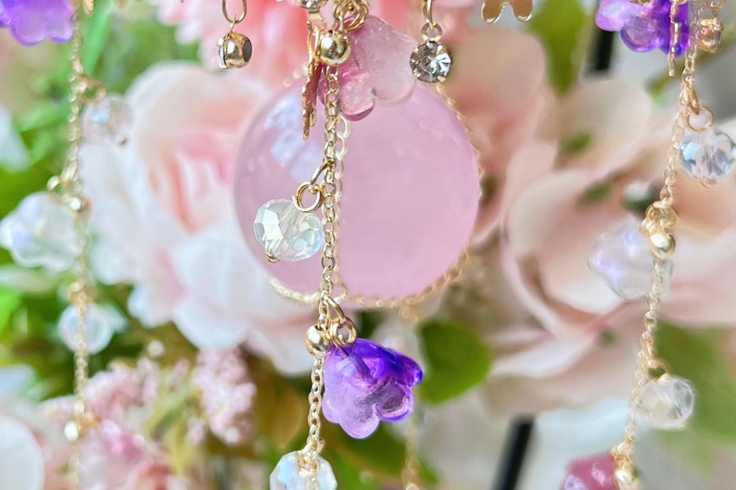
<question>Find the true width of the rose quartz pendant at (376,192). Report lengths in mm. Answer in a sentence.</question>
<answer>To grasp the rose quartz pendant at (376,192), the gripper must open about 28 millimetres.</answer>
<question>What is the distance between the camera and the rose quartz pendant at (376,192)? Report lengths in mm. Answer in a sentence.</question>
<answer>In camera coordinates, the rose quartz pendant at (376,192) has a depth of 272 millimetres.</answer>
